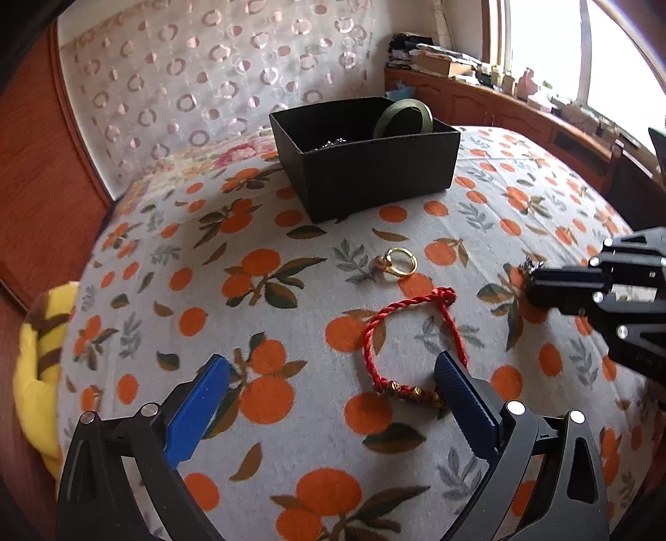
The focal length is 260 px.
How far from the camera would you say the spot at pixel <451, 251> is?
Approximately 156 mm.

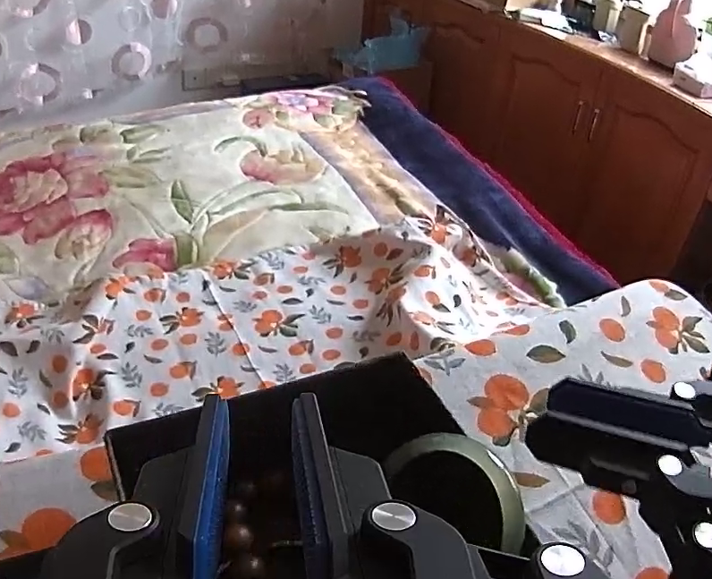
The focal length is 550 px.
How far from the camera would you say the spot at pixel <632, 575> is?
Approximately 217 mm.

